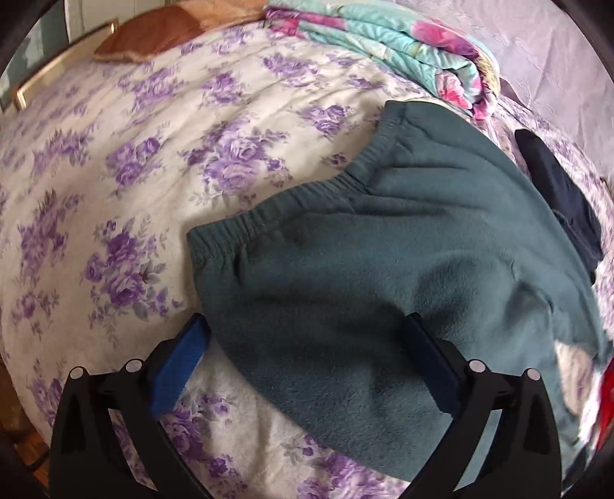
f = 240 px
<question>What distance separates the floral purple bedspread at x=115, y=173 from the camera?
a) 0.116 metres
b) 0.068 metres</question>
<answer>a) 0.116 metres</answer>
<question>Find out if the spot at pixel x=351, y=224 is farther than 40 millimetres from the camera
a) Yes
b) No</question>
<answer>a) Yes</answer>
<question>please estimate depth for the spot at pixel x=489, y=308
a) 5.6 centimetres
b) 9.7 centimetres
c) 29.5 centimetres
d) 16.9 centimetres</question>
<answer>b) 9.7 centimetres</answer>
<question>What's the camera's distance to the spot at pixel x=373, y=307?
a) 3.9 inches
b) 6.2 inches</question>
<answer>a) 3.9 inches</answer>
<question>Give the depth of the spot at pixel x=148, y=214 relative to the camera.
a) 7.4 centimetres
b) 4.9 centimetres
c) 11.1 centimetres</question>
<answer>c) 11.1 centimetres</answer>
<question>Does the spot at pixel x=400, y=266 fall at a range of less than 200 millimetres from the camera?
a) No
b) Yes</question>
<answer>b) Yes</answer>
